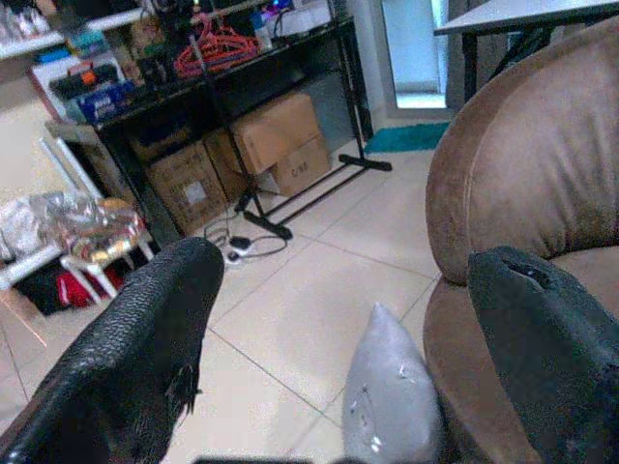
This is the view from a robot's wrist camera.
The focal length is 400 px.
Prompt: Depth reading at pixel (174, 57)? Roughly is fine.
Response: 158 centimetres

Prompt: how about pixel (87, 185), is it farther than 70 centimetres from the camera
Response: yep

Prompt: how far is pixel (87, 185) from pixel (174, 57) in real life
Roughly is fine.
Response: 65 centimetres

